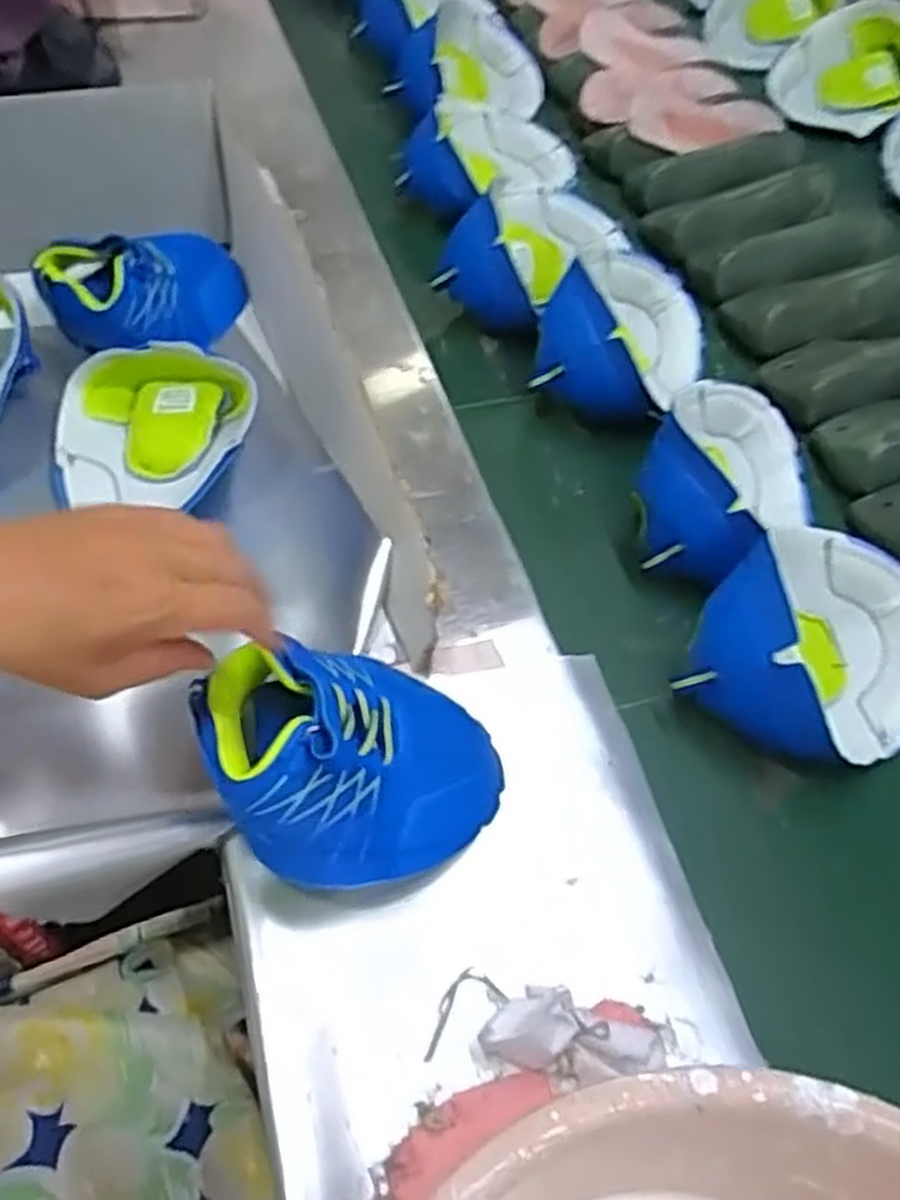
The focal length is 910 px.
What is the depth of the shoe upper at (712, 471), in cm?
67.9
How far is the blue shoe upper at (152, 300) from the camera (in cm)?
77.4
